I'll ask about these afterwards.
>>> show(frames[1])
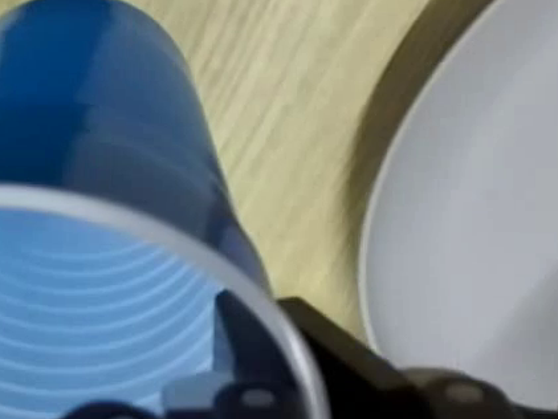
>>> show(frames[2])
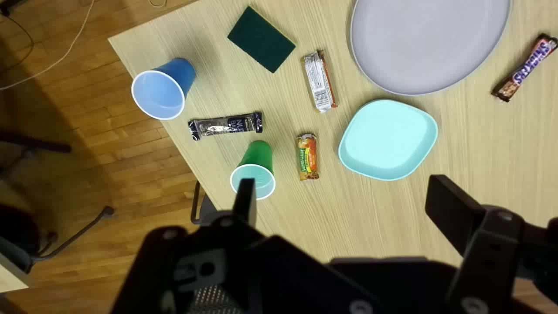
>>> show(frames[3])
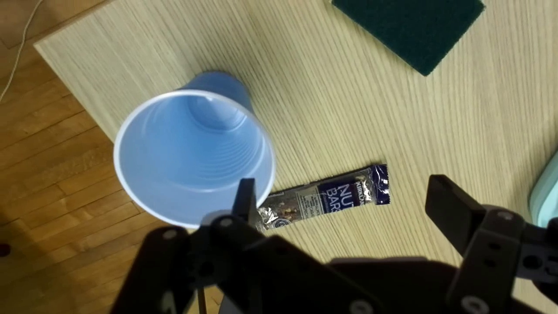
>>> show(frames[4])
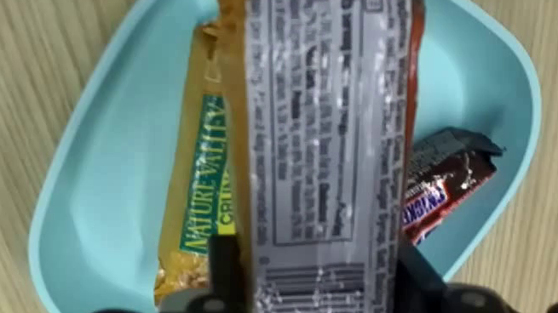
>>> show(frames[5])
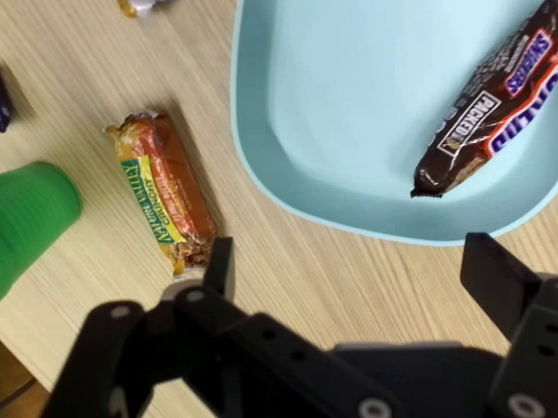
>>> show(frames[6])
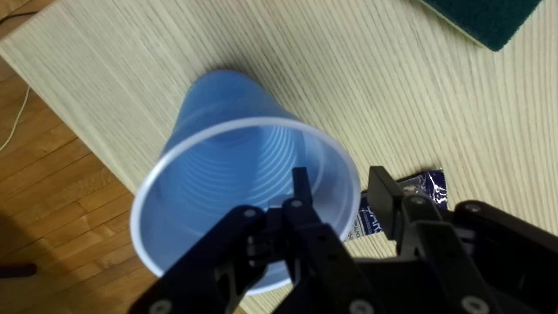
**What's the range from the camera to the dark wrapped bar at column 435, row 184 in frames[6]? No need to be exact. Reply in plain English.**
10 in or so.

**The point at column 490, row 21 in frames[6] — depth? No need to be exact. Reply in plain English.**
The camera is 8 in from the point at column 490, row 21 in frames[6].

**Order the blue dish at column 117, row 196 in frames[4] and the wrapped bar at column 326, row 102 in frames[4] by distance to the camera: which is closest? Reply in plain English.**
The wrapped bar is nearer.

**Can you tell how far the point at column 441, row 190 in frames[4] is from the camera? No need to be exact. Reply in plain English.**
I'd say 10 in.

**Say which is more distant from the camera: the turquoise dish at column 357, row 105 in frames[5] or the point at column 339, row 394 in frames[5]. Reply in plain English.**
The turquoise dish at column 357, row 105 in frames[5] lies farther out.

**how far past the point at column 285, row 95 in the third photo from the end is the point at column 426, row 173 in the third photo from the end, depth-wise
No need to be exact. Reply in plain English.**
Just about 5 in.

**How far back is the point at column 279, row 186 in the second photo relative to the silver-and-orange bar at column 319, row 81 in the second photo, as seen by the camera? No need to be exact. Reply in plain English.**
7 in.

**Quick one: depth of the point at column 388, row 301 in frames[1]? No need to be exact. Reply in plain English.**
The depth is 14 in.

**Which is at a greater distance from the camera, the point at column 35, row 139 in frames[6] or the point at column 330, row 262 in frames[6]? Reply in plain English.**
The point at column 35, row 139 in frames[6] is more distant.

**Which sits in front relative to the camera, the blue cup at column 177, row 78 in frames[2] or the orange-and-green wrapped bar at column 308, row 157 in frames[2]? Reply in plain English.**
It looks like the blue cup is nearer.

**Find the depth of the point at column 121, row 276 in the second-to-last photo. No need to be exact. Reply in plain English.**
About 14 in from the camera.

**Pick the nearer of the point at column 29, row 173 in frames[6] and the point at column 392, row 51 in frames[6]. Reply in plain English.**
Looks like the point at column 392, row 51 in frames[6].

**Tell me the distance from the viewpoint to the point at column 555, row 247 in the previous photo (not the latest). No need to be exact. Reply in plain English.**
Depth: 11 in.

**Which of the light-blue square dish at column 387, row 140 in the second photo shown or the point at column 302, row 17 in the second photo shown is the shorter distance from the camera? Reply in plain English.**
The point at column 302, row 17 in the second photo shown is closest.

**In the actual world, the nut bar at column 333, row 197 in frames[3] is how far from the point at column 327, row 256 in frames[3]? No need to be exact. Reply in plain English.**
Close to 4 in.

